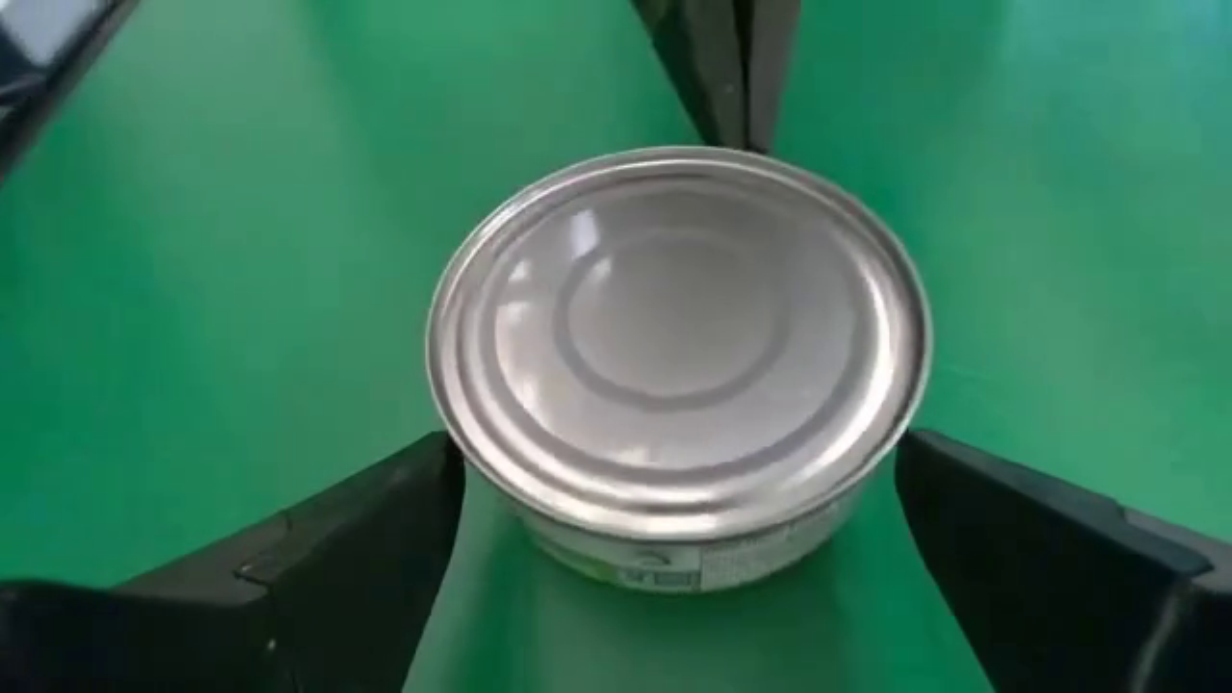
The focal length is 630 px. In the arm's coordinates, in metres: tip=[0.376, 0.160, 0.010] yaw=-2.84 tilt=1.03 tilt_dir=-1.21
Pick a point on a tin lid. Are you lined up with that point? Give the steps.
Tin lid: at (678, 326)
Spot straight below the gripper: (685, 455)
Error right in the image: about 0.000 m
Error up in the image: about 0.011 m
Image right, in the arm's axes = (cos(yaw), sin(yaw)) = (cos(-2.84), sin(-2.84)) = (-0.955, -0.297)
Image up, in the arm's axes = (-sin(yaw), cos(yaw)) = (0.297, -0.955)
Move = error right * image right + error up * image up = 0.000 * (-0.955, -0.297) + 0.011 * (0.297, -0.955) = (0.003, -0.011) m
Target = tip + move = (0.376, 0.160) + (0.003, -0.011) = (0.379, 0.149) m
Distance to move = sqrt(0.003^2 + (-0.011)^2) = 0.011 m
Lined up (within 0.02 m)? 0.011 < 0.02, so yes
